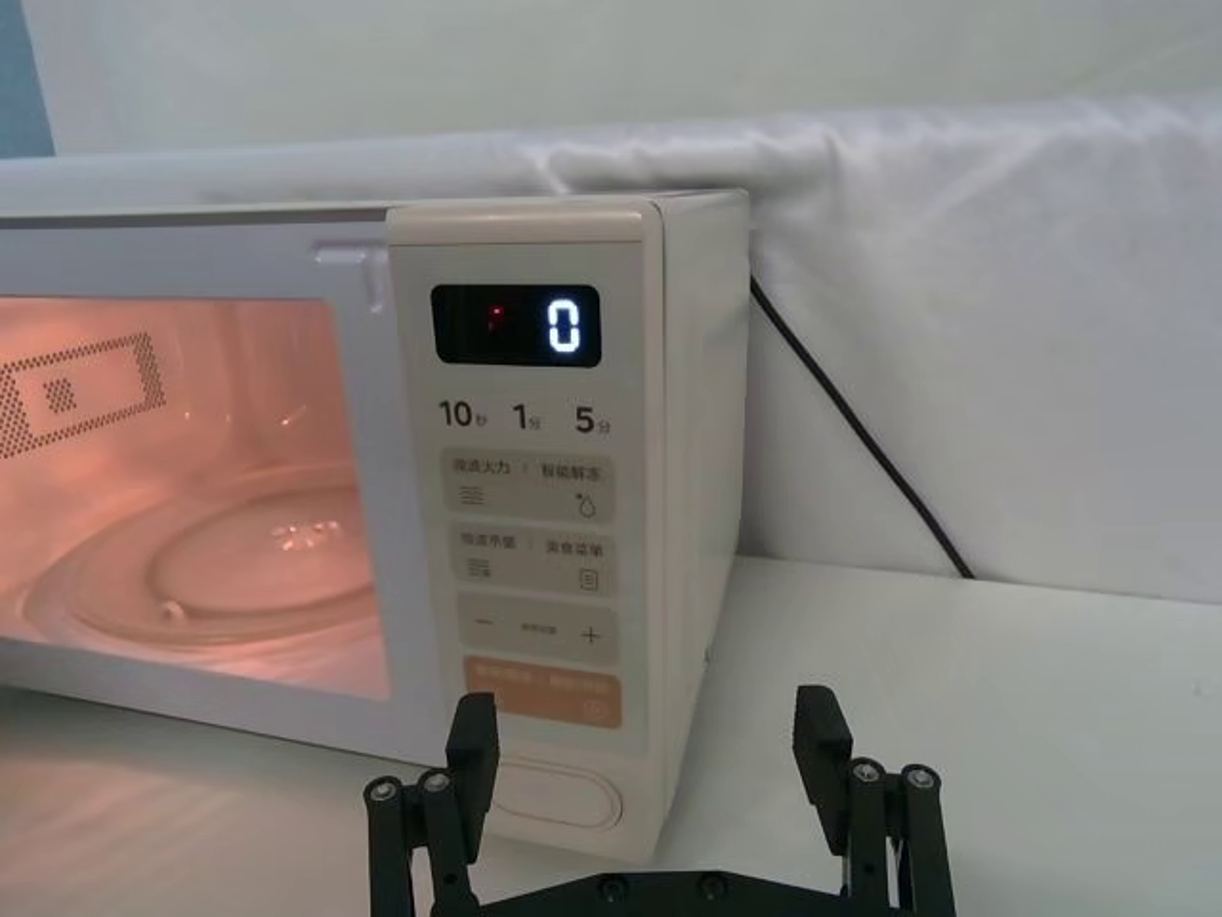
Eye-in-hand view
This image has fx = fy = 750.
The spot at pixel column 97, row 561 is 5.4 cm above the table.
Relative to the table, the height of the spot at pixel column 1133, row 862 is 0.0 cm.
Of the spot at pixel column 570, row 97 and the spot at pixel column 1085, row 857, the spot at pixel column 570, row 97 is higher.
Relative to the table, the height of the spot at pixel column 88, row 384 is 14.7 cm.
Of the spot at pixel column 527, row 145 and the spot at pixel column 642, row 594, the spot at pixel column 642, row 594 is lower.
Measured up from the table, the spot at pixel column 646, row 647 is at 11.3 cm.
